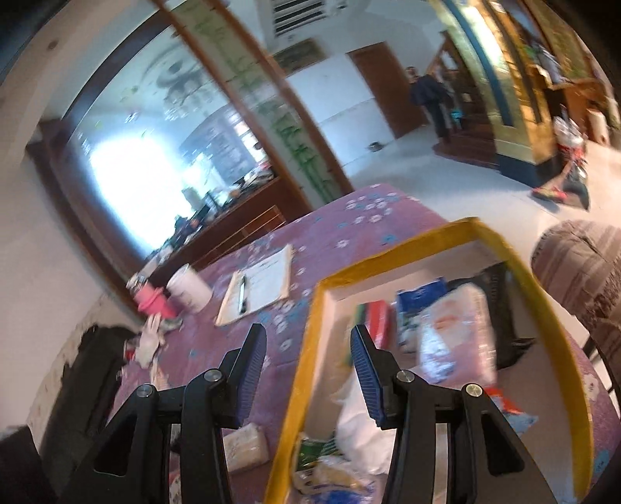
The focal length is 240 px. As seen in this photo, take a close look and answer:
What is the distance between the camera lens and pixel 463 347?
0.118 m

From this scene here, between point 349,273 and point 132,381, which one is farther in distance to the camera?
point 132,381

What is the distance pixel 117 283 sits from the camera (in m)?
1.387

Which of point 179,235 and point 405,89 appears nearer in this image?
point 179,235

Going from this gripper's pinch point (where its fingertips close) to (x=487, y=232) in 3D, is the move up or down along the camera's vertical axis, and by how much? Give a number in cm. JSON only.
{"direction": "up", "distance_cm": 7.6}

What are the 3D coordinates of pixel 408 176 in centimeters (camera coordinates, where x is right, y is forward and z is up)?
(116.5, 239.5, 104.5)

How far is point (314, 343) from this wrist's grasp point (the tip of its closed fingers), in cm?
13.8

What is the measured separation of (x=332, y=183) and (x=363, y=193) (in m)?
0.769

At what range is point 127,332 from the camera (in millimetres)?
1272

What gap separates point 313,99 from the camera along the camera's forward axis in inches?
138.42

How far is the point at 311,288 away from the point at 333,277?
3.51 inches

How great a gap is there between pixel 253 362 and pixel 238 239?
1207mm

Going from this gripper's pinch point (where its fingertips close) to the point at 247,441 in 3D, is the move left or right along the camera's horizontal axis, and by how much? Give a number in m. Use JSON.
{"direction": "left", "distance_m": 0.065}

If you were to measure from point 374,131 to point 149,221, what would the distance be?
410.2cm

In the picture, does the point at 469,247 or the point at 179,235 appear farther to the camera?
the point at 179,235

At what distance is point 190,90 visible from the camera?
1840 millimetres

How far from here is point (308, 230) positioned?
59.0 cm

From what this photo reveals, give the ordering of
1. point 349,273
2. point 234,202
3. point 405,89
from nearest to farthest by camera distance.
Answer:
point 349,273 → point 234,202 → point 405,89

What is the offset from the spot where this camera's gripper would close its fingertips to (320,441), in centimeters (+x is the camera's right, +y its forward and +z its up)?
(1.1, 3.0, -10.8)

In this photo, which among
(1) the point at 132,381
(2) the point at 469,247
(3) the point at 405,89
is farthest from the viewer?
(3) the point at 405,89

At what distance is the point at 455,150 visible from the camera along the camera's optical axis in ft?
7.020

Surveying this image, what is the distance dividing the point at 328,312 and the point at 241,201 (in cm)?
101.5

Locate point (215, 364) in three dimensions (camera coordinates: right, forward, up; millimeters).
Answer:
(-160, 373, -169)

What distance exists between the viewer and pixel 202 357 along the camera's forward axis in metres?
0.409

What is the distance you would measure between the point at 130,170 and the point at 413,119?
188.12 inches

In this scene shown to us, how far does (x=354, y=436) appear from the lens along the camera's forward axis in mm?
131

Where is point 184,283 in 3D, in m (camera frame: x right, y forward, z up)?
(-0.310, 0.552, -0.039)
